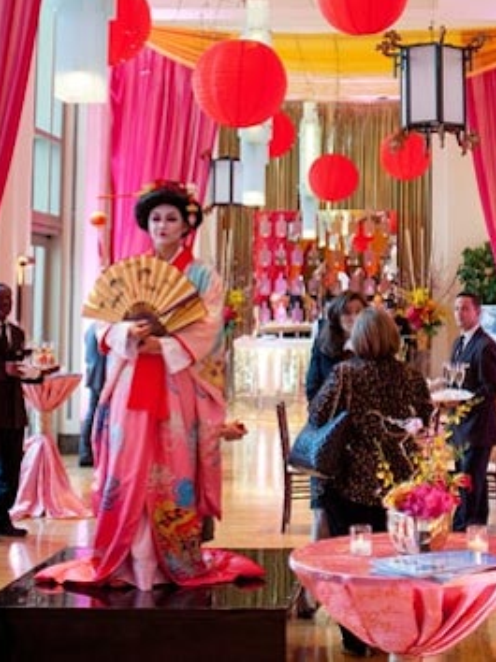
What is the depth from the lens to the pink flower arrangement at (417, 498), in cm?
359.0
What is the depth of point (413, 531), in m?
3.61
